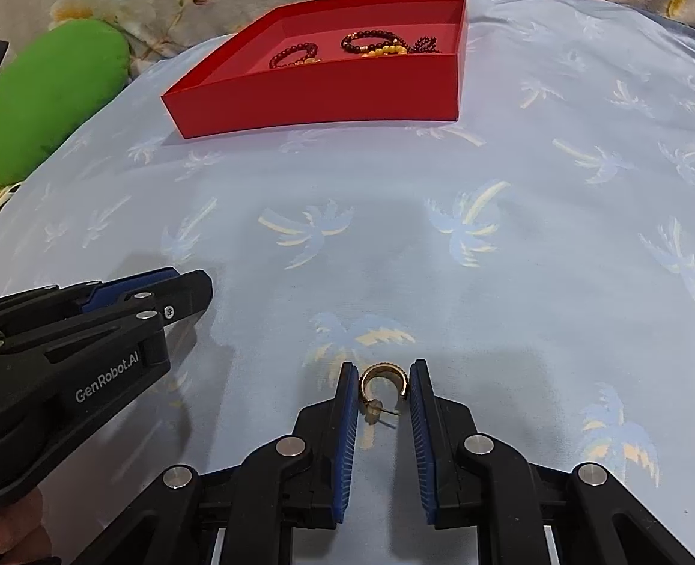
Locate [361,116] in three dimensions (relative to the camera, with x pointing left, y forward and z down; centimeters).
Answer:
(-0.8, 24.1, -11.5)

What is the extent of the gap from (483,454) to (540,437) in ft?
0.162

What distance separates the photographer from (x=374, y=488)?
0.354 ft

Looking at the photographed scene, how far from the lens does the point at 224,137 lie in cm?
27.0

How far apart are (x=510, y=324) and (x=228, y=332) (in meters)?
0.119

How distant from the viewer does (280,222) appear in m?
0.193

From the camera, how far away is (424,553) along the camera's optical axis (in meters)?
0.091

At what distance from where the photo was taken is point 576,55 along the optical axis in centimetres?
26.7

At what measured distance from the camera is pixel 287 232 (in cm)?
18.7

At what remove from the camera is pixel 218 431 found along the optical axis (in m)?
0.133

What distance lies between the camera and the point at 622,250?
0.136m

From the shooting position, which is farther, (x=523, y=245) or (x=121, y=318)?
(x=523, y=245)

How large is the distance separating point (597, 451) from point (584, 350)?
39 millimetres

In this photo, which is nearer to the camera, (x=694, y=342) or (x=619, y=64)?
(x=694, y=342)

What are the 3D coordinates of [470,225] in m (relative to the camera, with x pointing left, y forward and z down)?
(-0.056, 0.164, -0.027)

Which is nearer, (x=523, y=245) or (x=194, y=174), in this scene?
(x=523, y=245)

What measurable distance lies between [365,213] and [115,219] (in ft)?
0.648

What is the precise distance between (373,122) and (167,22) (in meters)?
0.567

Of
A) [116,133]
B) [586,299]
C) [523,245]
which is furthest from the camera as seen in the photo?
[116,133]

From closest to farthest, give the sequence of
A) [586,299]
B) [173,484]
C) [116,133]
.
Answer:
[173,484]
[586,299]
[116,133]

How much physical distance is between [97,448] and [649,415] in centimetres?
23.6

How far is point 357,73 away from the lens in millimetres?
212

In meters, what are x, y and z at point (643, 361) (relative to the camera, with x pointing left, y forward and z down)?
(-0.112, 0.106, 0.031)
